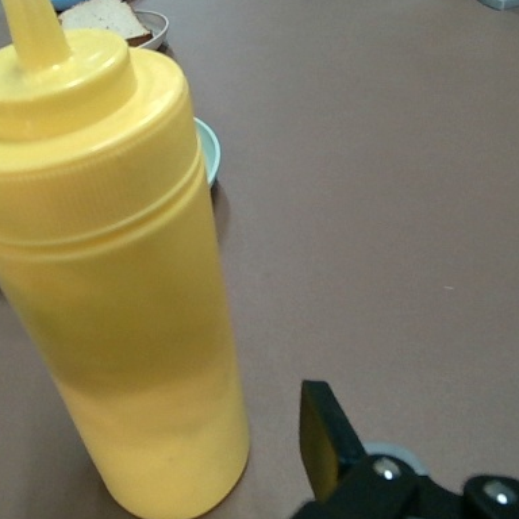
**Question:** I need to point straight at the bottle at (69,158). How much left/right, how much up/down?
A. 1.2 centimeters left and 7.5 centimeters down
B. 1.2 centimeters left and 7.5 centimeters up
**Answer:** B. 1.2 centimeters left and 7.5 centimeters up

